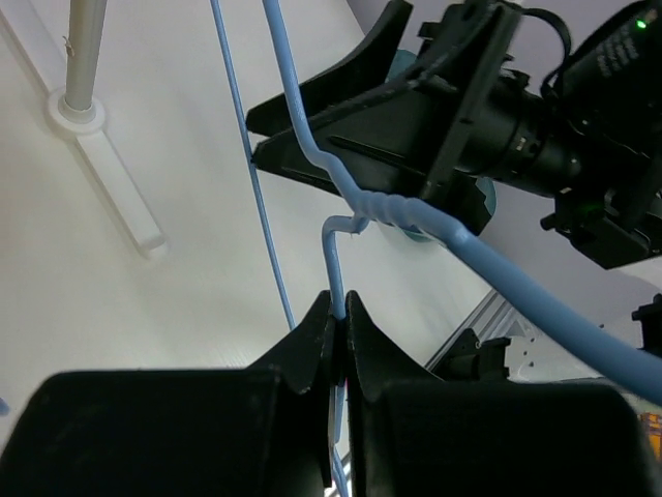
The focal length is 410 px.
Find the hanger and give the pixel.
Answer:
[383, 207]

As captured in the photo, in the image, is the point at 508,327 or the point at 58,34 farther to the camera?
the point at 508,327

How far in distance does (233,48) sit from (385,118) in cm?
54.6

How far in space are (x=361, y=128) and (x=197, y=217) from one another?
1.282 ft

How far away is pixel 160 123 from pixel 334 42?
0.409 metres

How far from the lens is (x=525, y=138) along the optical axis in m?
0.225

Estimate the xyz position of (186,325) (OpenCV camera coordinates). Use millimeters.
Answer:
(-179, 92, 482)

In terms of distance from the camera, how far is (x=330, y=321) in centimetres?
11.2

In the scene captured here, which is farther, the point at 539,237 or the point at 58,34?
the point at 539,237

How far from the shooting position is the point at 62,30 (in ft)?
1.594

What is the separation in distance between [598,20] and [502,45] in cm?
62.3

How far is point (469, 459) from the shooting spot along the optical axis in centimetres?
2.9

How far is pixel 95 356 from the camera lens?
0.420 m

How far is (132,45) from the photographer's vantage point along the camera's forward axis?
53.4cm

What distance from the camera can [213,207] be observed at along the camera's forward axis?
0.541 meters

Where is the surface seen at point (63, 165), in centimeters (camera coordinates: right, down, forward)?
(-30.6, -9.4, 44.8)

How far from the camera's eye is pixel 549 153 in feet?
0.763

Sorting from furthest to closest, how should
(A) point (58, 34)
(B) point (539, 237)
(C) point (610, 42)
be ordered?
(B) point (539, 237) > (A) point (58, 34) > (C) point (610, 42)
